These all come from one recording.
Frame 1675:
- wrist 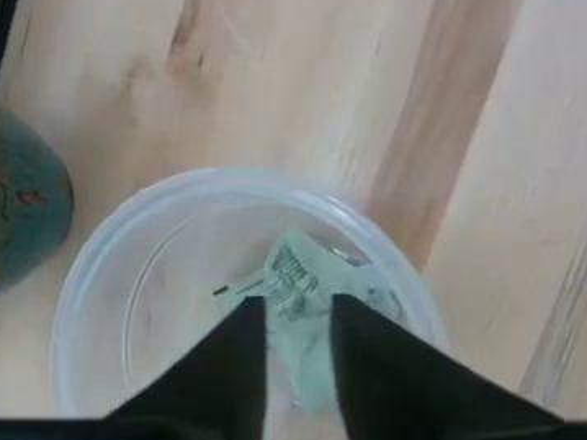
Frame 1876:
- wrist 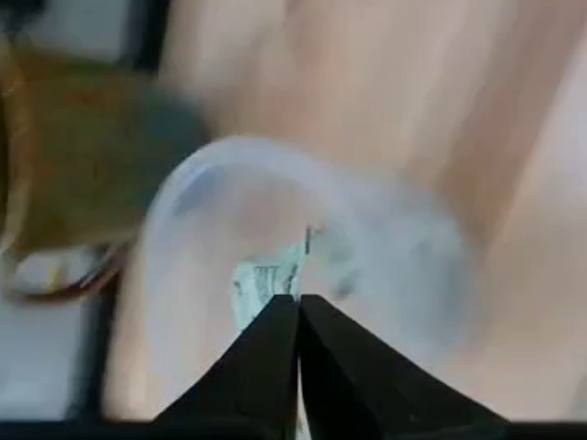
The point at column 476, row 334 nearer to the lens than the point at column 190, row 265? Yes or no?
Yes

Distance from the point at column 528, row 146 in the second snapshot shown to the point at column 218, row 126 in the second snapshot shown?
0.166 meters

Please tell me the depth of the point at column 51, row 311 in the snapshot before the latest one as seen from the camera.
0.251 meters

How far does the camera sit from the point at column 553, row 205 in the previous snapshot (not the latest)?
0.188 meters

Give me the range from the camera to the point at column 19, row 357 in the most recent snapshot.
3.034 meters

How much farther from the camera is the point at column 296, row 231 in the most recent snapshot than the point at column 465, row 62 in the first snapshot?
0.065 meters

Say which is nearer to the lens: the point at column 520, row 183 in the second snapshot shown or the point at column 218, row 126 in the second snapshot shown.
The point at column 520, row 183 in the second snapshot shown

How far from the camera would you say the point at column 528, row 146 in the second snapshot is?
0.186 meters

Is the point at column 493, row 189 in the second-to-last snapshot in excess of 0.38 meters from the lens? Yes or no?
No

